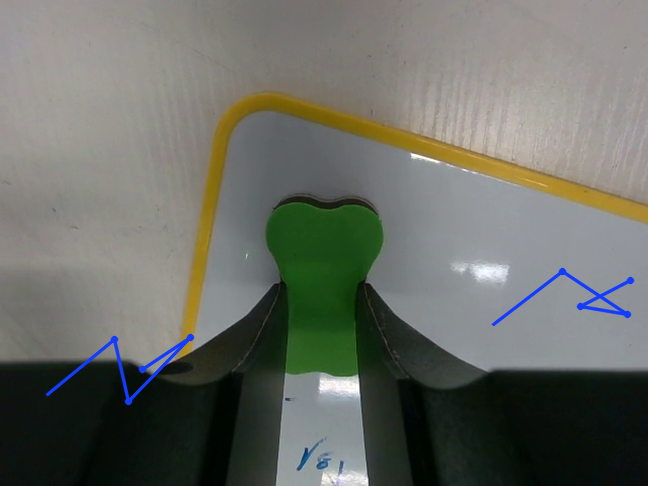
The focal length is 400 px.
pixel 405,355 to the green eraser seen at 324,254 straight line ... 67 mm
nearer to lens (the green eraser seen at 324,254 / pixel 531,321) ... the green eraser seen at 324,254
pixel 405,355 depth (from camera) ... 82 mm
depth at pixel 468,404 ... 41 mm
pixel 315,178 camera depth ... 158 mm
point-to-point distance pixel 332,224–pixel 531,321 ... 103 mm
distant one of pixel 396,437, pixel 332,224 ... pixel 332,224
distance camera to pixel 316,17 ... 139 mm
